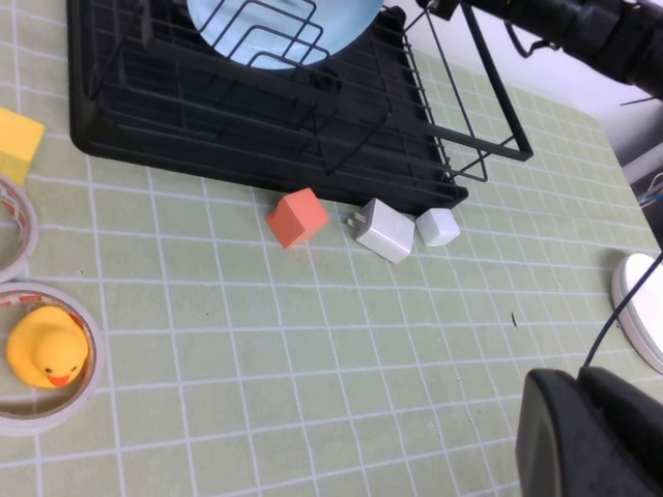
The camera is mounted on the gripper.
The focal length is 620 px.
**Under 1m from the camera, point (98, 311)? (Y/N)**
Y

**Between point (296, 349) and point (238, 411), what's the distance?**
79mm

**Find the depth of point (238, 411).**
465mm

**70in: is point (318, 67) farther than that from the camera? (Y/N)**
N

